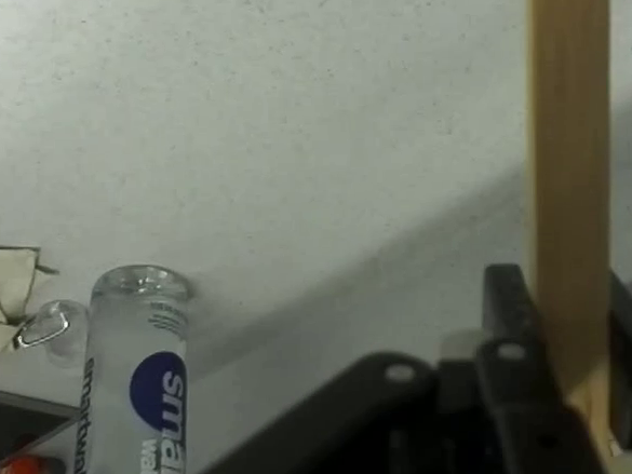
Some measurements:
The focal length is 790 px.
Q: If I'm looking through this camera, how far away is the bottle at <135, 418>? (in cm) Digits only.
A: 55.3
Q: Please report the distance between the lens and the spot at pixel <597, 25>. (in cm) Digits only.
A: 12.4
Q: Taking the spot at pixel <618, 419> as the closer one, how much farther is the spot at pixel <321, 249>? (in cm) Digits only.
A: 48.7
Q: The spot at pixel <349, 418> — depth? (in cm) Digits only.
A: 11.0
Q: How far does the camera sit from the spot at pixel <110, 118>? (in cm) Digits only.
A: 49.5
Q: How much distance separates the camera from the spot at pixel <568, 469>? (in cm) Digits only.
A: 9.0
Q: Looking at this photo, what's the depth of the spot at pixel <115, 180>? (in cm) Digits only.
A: 54.3
